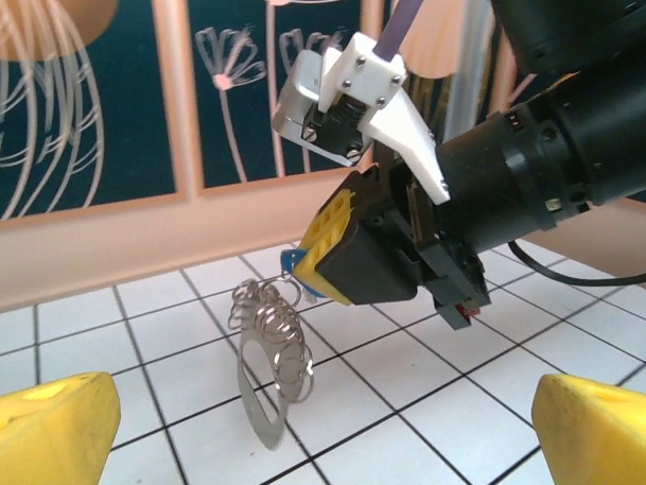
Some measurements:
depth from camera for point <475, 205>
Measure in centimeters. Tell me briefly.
Approximately 18.3 centimetres.
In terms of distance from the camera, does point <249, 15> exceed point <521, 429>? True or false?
True.
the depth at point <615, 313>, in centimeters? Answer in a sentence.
That's 58.1 centimetres.
